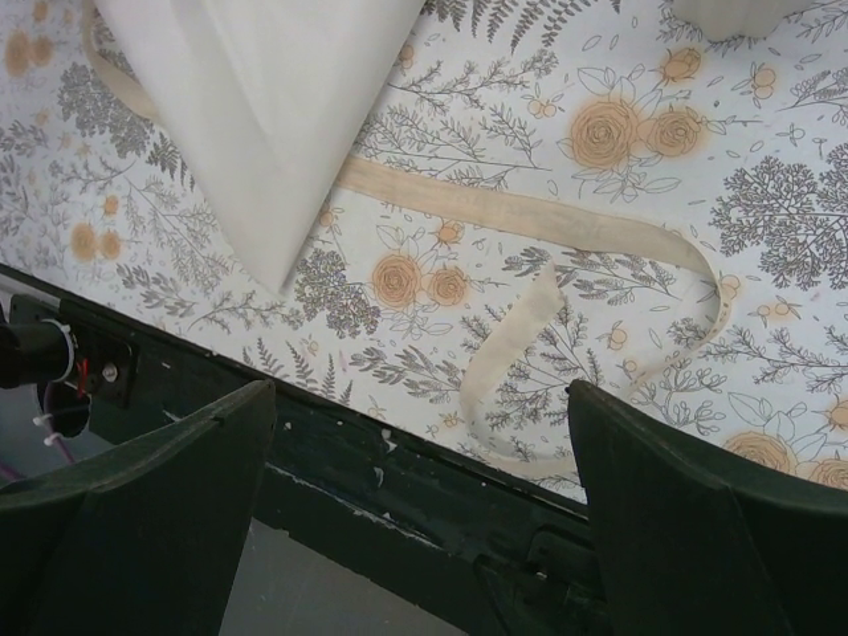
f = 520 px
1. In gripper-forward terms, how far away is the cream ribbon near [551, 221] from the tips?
19 cm
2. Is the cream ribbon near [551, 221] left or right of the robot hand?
Right
